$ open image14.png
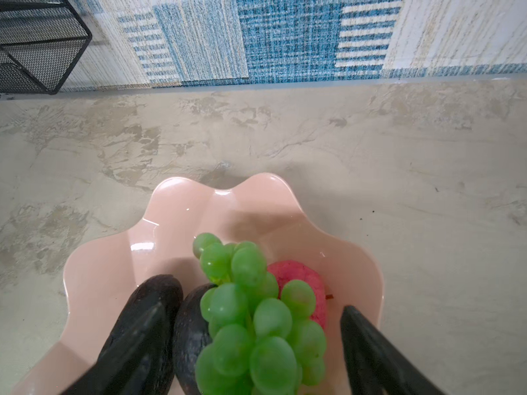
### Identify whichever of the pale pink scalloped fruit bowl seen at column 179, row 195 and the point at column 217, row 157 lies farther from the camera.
point at column 217, row 157

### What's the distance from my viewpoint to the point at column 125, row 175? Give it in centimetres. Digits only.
31.5

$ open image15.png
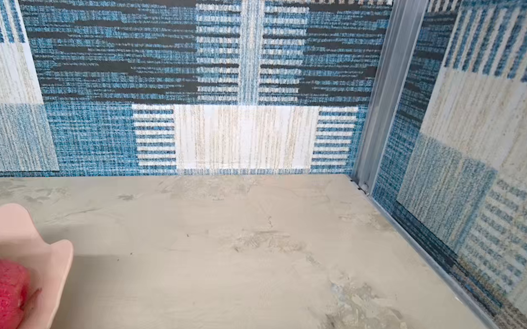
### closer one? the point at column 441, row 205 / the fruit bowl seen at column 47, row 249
fruit bowl seen at column 47, row 249

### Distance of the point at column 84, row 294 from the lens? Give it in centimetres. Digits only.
24.4

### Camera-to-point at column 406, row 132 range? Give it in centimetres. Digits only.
49.1

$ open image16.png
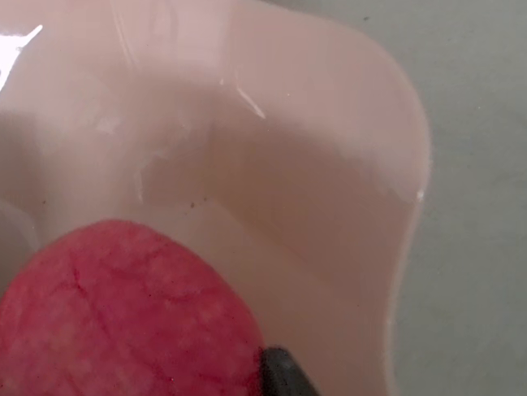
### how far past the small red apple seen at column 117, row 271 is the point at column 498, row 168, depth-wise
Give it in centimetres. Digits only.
10.1

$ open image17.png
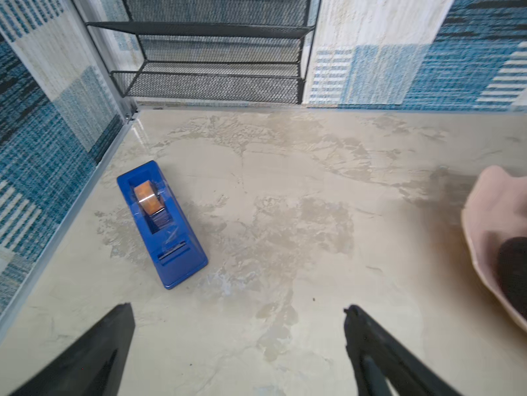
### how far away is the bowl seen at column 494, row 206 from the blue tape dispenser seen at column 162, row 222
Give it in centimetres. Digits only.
42.7

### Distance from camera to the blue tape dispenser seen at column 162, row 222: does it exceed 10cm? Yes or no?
yes

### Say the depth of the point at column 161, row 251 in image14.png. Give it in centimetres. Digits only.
22.4

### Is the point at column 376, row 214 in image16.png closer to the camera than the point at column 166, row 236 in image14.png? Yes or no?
yes

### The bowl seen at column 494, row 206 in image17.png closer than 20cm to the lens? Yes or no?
no

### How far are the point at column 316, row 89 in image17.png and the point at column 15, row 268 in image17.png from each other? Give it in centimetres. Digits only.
62.7

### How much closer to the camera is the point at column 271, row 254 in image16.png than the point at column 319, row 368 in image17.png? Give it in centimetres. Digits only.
9.5

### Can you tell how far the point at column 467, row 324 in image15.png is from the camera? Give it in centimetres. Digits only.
27.6

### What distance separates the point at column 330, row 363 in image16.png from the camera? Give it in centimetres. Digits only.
13.3

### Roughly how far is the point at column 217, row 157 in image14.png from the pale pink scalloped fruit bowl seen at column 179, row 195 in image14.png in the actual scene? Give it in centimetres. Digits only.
10.4

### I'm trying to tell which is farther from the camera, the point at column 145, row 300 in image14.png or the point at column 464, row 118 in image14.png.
point at column 464, row 118 in image14.png

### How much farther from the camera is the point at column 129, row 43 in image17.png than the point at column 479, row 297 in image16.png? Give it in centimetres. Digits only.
23.4

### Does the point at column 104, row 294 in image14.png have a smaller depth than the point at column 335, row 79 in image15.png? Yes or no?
yes

